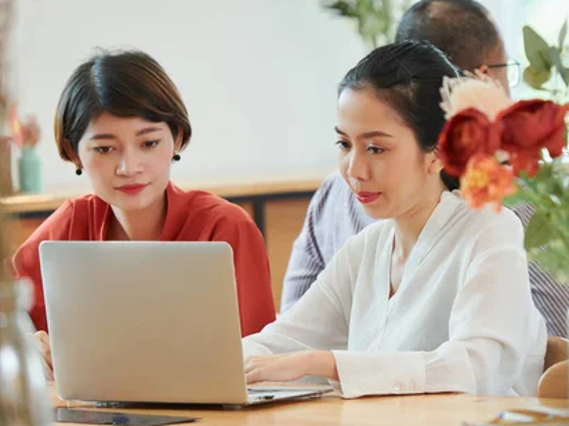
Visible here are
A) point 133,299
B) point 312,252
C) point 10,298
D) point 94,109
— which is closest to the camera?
point 10,298

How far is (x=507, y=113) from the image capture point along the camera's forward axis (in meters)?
2.44

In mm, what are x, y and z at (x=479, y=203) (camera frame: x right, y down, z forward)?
(237, -12, 2387)

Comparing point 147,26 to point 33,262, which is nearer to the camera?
point 33,262

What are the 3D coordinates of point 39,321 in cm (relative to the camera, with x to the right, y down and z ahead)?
(-51, 23, 409)

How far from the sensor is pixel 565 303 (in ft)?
14.1

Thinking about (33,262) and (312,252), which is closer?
(33,262)

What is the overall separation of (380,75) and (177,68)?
154 inches

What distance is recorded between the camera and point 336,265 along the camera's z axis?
3746 millimetres

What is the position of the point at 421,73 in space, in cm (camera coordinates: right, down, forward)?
(25, -25, 351)

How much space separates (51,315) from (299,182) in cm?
391

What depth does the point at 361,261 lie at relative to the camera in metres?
3.71

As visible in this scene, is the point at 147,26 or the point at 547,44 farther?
the point at 147,26

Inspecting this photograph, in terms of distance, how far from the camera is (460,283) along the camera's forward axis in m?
3.34

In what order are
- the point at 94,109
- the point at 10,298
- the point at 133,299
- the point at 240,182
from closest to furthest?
the point at 10,298 → the point at 133,299 → the point at 94,109 → the point at 240,182

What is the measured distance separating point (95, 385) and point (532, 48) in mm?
883

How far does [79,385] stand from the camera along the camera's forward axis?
3.06m

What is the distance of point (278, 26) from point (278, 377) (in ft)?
15.9

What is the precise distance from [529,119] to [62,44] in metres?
4.50

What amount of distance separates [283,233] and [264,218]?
191mm

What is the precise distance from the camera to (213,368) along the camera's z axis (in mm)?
2908

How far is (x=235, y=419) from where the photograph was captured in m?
2.77

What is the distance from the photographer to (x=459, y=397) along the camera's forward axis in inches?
118
